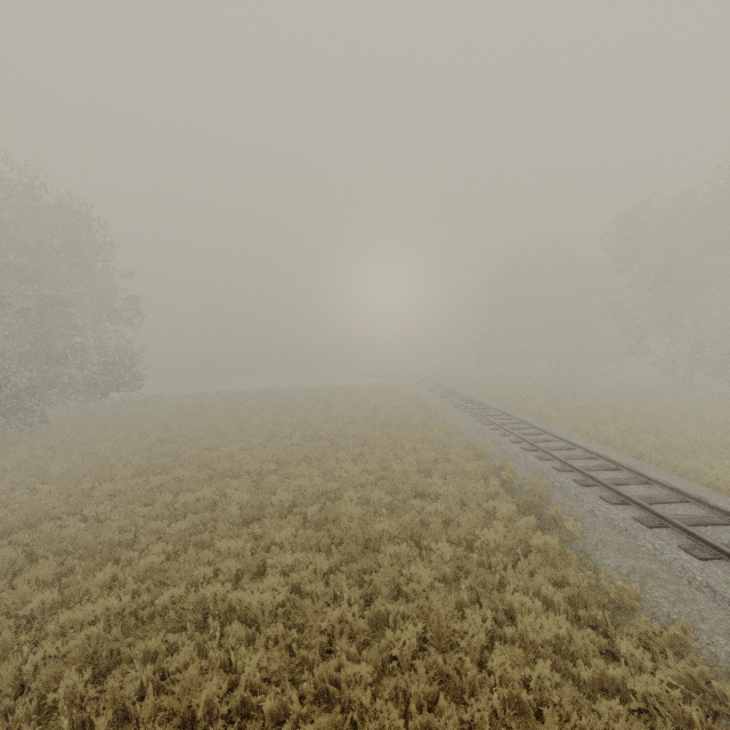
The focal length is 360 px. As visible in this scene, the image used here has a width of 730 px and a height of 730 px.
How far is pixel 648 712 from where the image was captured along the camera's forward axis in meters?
4.72

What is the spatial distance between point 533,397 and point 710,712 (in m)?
25.8

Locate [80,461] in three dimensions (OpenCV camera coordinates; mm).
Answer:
(-12597, 4266, 16156)

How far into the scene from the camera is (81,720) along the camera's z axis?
468cm

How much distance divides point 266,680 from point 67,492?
11.4 m

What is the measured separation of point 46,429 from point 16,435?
254 centimetres

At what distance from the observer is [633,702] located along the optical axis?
4.61m

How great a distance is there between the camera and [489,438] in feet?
55.0

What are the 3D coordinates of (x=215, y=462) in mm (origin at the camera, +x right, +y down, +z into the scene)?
(-6065, 3943, 14758)

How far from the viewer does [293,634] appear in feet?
19.6

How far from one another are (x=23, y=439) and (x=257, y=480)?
16467 millimetres

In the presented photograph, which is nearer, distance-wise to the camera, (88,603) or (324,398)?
(88,603)

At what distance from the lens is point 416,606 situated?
21.1 ft

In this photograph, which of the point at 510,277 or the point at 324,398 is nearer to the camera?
the point at 324,398

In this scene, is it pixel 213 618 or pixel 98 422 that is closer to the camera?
pixel 213 618

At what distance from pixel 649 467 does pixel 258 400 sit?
96.7 feet

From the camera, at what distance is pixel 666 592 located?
621cm

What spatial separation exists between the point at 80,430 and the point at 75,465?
382 inches

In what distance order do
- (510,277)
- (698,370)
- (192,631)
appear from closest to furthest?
(192,631)
(698,370)
(510,277)

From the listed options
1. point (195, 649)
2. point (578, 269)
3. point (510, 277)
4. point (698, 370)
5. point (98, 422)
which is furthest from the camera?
point (510, 277)

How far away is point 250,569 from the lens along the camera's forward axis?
25.8 ft
